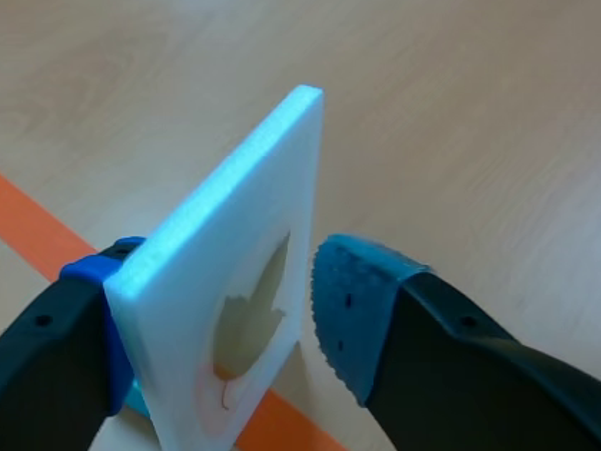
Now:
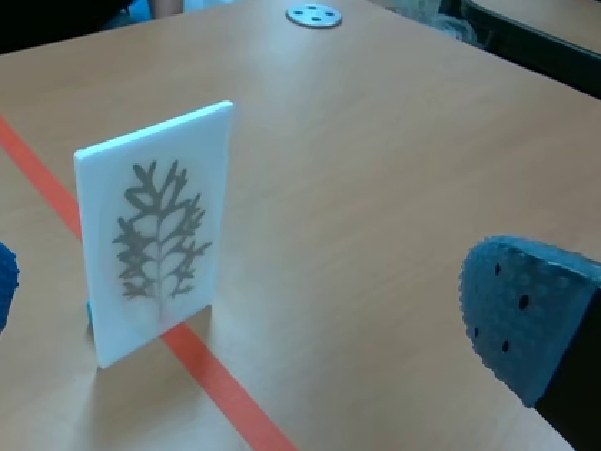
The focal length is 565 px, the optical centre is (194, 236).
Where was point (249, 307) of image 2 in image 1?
hidden
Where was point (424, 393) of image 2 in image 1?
out of view
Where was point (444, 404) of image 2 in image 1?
out of view
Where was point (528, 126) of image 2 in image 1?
out of view
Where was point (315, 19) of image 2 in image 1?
out of view
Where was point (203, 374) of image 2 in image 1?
out of view
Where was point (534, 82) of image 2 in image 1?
out of view
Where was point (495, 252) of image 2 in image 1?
on the gripper
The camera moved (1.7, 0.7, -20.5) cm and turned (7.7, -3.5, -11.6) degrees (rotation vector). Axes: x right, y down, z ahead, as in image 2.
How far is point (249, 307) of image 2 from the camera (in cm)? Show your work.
Match in image 1: hidden, so can't triangulate
Depth ≈ 38.6 cm
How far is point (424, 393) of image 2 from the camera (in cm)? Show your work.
Match in image 1: out of view, so can't triangulate
Depth ≈ 34.2 cm
